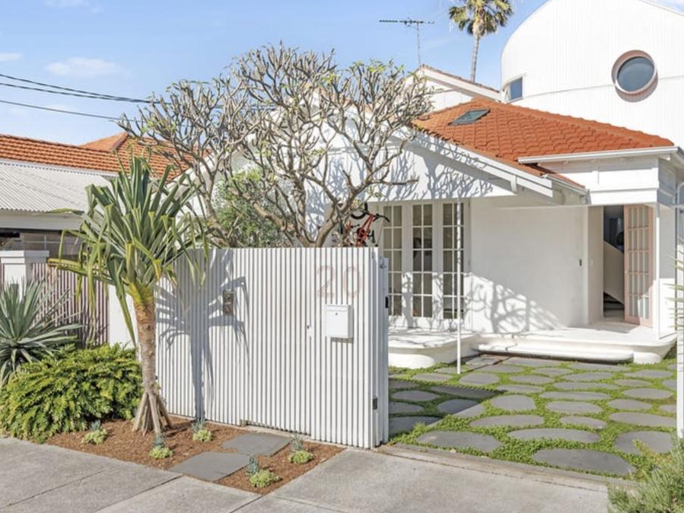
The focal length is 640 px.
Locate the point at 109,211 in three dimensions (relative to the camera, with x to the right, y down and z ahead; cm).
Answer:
(-232, -45, 640)

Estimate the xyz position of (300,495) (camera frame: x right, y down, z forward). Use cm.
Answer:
(-32, 184, 499)

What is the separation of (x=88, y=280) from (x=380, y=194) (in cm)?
508

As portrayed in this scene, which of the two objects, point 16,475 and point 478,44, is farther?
point 478,44

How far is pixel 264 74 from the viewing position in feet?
29.9

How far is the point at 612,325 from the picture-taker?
1254cm

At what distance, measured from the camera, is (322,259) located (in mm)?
6263

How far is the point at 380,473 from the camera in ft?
17.7

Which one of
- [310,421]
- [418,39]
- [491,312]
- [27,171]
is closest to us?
[310,421]

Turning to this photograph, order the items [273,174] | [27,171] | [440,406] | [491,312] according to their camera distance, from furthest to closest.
[27,171], [491,312], [273,174], [440,406]

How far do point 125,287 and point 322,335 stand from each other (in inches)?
88.9

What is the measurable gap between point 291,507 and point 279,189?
5.37 metres

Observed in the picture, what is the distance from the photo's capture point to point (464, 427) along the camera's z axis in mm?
6730

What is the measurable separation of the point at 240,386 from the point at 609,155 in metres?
7.68

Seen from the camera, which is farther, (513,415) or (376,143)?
(376,143)

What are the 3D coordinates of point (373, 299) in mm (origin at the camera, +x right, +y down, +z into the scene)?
(291, 401, 6005)

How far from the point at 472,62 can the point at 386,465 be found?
31.8 meters

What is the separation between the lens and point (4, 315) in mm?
7735

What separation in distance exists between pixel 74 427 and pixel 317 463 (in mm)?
2754

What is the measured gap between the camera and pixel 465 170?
33.5 feet

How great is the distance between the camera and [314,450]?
605cm

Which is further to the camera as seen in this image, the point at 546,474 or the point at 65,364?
the point at 65,364

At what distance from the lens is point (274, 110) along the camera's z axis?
9.75 m
